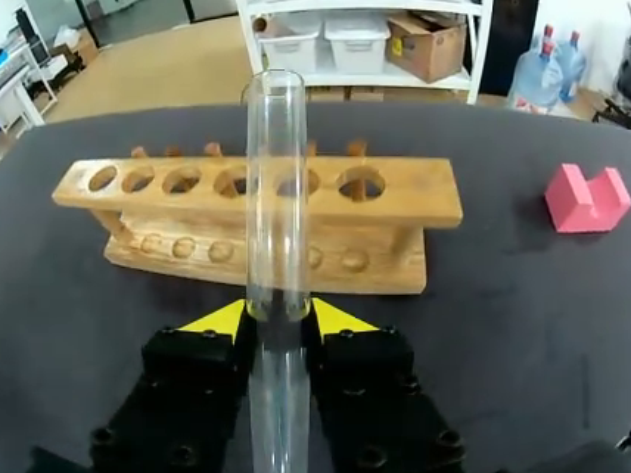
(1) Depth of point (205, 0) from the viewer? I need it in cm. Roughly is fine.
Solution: 243
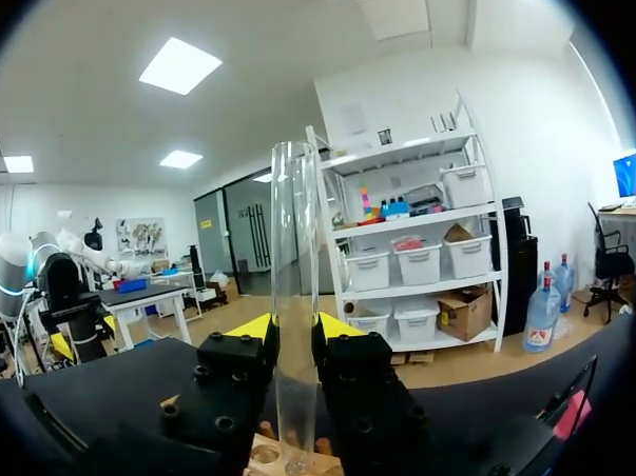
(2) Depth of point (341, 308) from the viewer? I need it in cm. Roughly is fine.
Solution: 146
